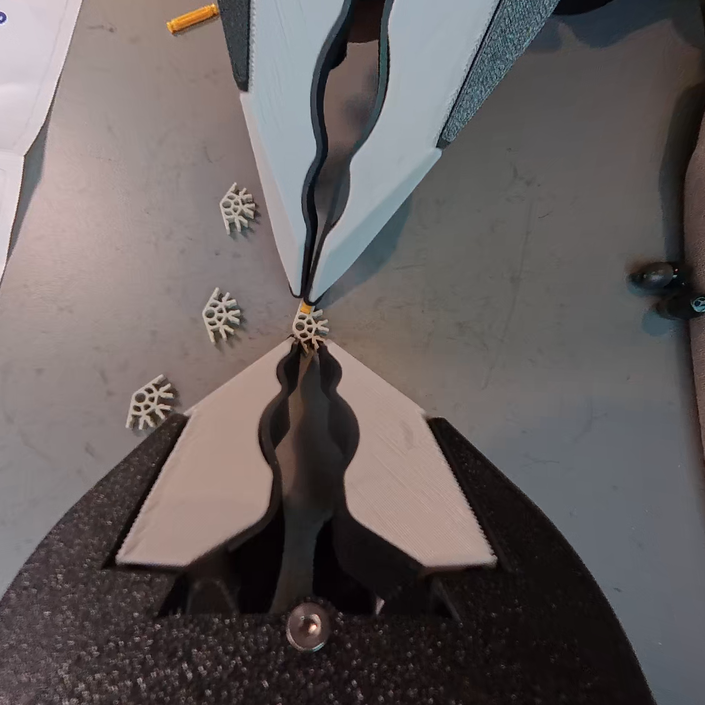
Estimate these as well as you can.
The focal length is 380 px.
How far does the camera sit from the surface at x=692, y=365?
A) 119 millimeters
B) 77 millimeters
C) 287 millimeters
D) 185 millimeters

D) 185 millimeters

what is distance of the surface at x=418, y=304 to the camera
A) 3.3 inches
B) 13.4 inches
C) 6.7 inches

C) 6.7 inches

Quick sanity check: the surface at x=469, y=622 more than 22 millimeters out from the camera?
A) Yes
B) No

A) Yes

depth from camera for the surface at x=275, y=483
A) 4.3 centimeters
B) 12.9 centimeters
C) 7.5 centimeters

C) 7.5 centimeters

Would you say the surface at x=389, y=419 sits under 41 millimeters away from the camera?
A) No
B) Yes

A) No

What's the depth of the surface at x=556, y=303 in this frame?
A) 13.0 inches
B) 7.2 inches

B) 7.2 inches

